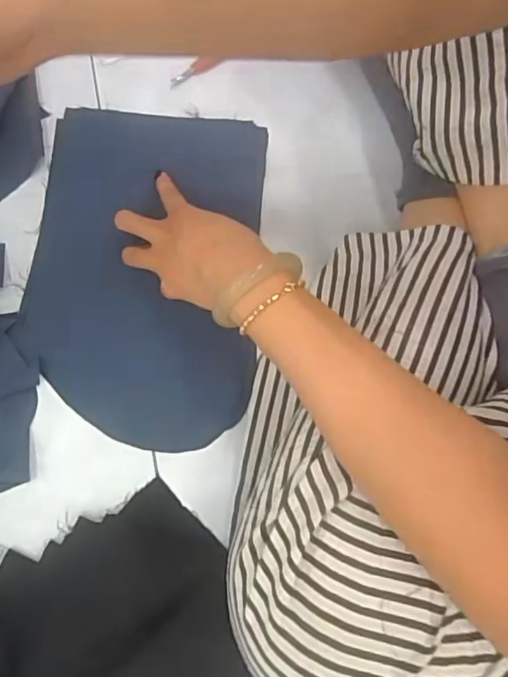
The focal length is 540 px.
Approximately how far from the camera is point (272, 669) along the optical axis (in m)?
0.342

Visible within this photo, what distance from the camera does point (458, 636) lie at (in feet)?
1.094

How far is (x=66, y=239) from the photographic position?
0.458 metres

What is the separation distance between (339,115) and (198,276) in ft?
0.846

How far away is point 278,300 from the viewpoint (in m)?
0.342

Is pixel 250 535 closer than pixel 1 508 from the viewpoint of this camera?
Yes

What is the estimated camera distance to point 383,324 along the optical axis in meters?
0.406

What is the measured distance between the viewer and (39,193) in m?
0.455

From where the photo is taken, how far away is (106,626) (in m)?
0.395

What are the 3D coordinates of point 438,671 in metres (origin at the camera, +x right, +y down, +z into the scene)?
(0.087, 0.165, 0.331)

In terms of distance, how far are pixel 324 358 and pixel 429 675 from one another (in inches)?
6.56

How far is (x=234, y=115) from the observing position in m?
0.504

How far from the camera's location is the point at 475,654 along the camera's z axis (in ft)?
1.090

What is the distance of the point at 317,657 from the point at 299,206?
35.3cm

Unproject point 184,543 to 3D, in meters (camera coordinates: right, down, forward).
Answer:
(-0.059, 0.149, 0.432)

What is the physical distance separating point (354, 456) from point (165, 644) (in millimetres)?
197

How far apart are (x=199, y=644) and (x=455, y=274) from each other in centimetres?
31.6

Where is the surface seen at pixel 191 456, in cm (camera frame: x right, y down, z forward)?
(-5.6, 9.1, 45.5)

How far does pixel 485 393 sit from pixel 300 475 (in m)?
0.141
